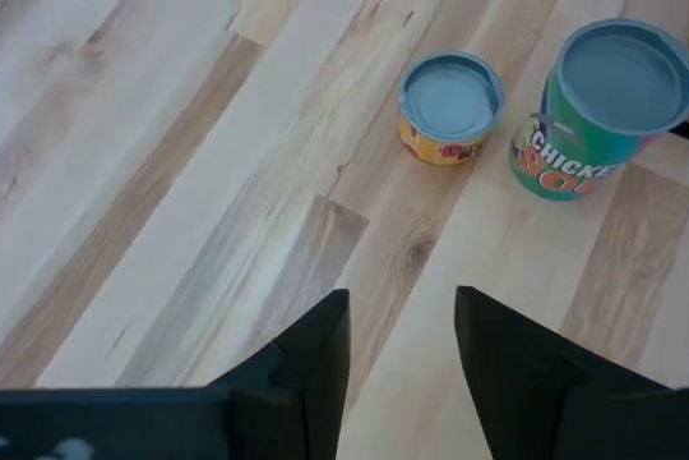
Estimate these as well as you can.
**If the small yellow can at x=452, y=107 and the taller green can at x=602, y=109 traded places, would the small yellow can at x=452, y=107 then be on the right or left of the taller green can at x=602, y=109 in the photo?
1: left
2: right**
2: right

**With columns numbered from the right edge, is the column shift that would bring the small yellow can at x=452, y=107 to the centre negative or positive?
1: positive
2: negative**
1: positive

